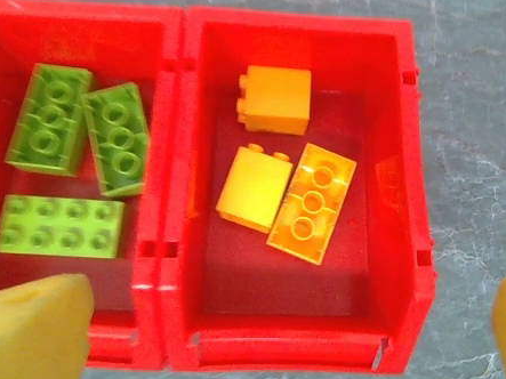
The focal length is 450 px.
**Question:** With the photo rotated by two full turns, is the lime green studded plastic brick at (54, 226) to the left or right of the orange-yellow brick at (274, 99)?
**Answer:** left

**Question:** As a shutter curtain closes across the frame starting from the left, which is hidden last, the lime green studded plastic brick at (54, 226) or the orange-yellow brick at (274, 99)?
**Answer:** the orange-yellow brick

